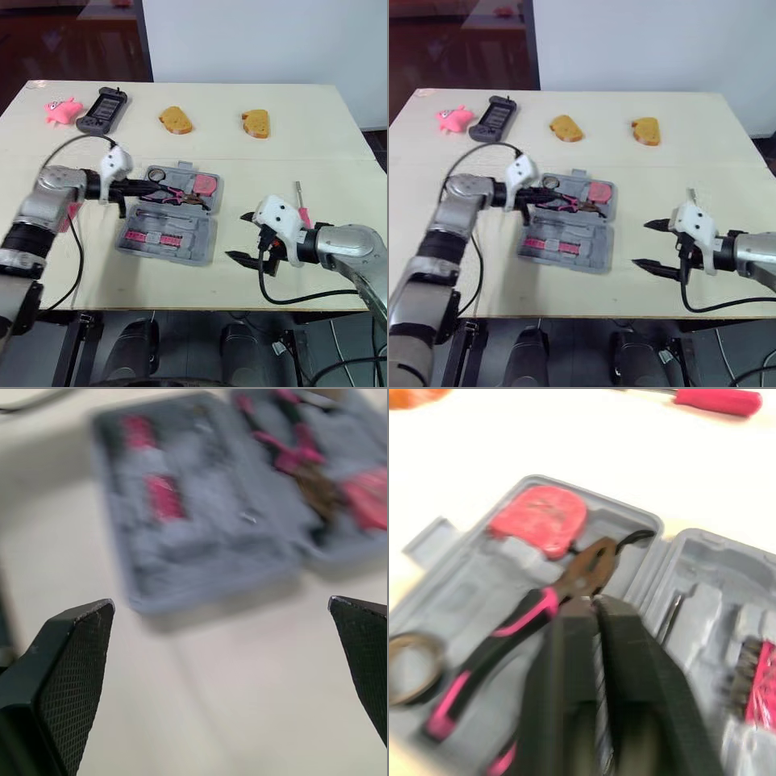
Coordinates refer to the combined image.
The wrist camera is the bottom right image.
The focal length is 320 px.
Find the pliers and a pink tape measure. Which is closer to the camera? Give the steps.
Pliers: pixel (548, 602), depth: about 18.9 cm
Pink tape measure: pixel (540, 519), depth: about 22.7 cm
Comparison: 18.9 < 22.7
Closer to the camera: pliers
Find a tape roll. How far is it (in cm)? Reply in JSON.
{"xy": [402, 667], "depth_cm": 17.5}
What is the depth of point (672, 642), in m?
0.176
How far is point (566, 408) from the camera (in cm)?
35.4
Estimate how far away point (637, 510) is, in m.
0.231
